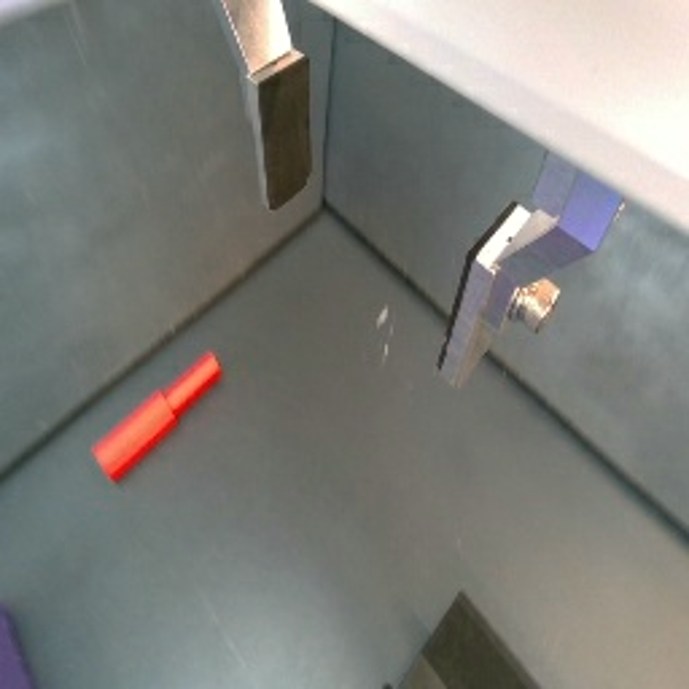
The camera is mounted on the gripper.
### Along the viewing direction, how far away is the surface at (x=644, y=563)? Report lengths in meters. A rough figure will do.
about 0.28 meters

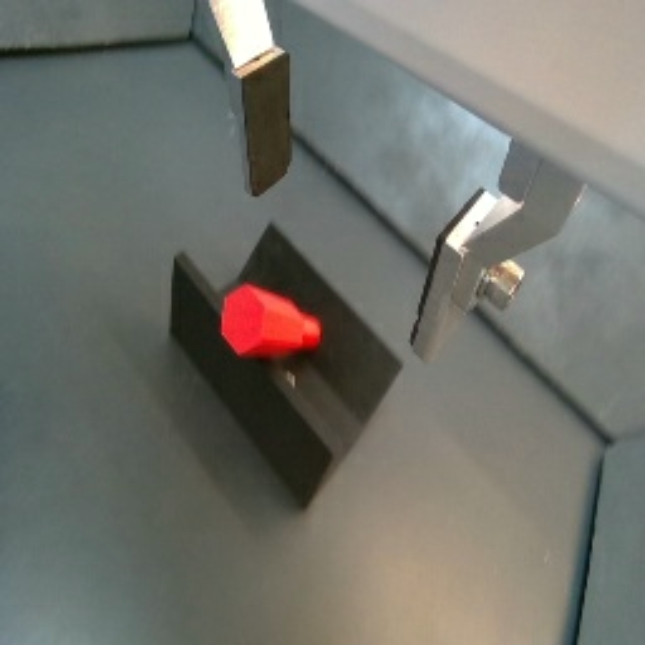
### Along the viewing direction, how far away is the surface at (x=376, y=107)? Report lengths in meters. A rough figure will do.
about 0.41 meters

